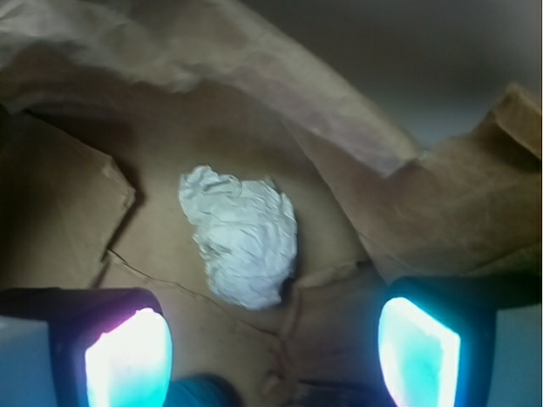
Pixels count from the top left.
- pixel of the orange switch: Orange switch not found.
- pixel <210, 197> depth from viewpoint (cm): 11.6
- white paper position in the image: <242, 238>
